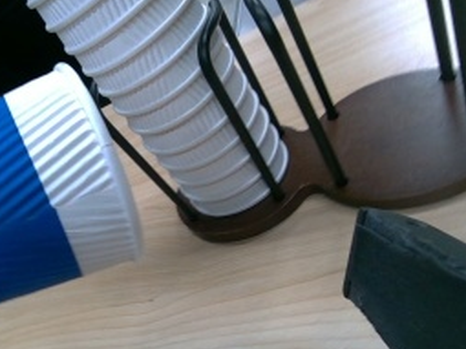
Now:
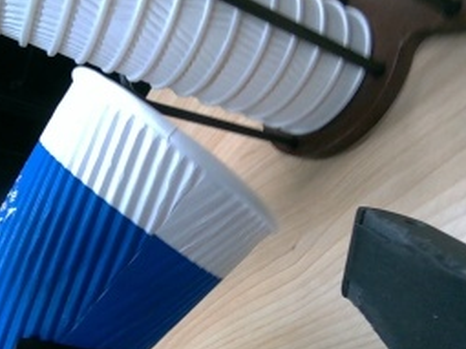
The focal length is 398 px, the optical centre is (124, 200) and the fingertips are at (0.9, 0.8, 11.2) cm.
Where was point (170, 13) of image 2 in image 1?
[164, 62]
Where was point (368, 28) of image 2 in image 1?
[286, 162]
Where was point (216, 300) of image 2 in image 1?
[64, 316]
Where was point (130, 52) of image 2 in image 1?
[116, 71]
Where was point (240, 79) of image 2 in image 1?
[184, 145]
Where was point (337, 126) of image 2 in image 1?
[230, 222]
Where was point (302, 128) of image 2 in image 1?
[205, 209]
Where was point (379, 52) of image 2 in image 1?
[285, 183]
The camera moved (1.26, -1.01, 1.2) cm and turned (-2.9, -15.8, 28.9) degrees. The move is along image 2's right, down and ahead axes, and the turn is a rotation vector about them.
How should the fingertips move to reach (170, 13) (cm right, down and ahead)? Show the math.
In image 1: (164, 62)
Lens distortion: small
Without the rotation = (164, 62) rotated by (2.9, 15.8, -28.9) degrees = (194, 3)
Shift in x = 194 − 170 = 24 px
Pixels from centre = 194 − 124 = 70 px
Depth = (focal length × move right − pixels from centre × move ahead) / shift = (398 × 1.26 − 70 × 1.2) / 24 = (501.48 − 84) / 24 = 417.48 / 24 = 17.4 cm
Right of the camera = (x − centre x) × depth / focal length = (170 − 124) × 17.4 / 398 = 2.0 cm
Down from the camera = (y − centre y) × depth / focal length = (13 − 200) × 17.4 / 398 = -8.2 cm
Offset = (right, down, depth) − fingertips = (2.0, -8.2, 17.4) − (0.9, 0.8, 11.2) = (1.1, -9.0, 6.2) cm
If I closed now, would that point be between the fingertips? no
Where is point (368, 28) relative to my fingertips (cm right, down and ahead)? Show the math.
In image 1: (286, 162)
Lens distortion: small, but the point shifts too little to triangulate reliably
Depth ≈ 21.7 cm
Right of the camera ≈ 13.5 cm
Down from the camera ≈ -9.5 cm
Offset = (right, down, depth) − fingertips = (13.5, -9.5, 21.7) − (0.9, 0.8, 11.2) = (12.6, -10.3, 10.5) cm
If I closed now, would that point be between the fingertips? no
